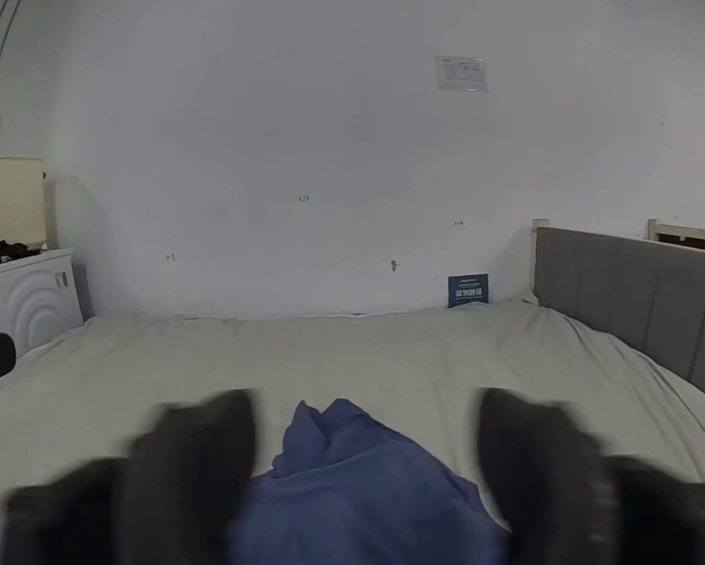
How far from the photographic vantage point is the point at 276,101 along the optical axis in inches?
42.40

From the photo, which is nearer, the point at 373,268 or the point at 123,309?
the point at 373,268

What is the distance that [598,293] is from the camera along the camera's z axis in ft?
2.29

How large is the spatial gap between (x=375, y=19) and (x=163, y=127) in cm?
103.5

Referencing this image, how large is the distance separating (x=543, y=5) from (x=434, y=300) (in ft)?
5.18

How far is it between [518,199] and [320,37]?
1077 mm

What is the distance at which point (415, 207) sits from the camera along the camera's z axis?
1.16 m

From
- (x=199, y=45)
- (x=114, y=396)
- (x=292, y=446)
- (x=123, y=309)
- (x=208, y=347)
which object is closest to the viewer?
(x=292, y=446)

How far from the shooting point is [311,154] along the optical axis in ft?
3.70

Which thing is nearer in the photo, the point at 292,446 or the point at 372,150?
the point at 292,446

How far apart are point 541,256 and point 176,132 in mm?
1600

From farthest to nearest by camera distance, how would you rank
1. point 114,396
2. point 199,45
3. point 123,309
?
point 123,309 → point 199,45 → point 114,396

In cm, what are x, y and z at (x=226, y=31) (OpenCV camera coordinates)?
(-58.3, -108.5, 99.3)

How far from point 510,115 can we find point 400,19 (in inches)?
24.83

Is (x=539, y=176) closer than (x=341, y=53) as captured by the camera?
No

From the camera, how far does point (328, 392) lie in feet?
2.19

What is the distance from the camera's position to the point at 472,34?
0.98 metres

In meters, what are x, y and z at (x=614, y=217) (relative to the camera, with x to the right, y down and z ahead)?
(1.272, -0.292, 1.125)

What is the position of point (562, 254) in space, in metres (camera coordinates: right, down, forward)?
(0.712, -0.084, 0.892)

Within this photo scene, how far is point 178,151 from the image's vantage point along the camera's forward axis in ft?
3.71

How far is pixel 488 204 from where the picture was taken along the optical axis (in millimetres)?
1147

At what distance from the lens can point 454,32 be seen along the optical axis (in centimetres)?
97.9

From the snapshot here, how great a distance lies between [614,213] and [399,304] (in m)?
1.16
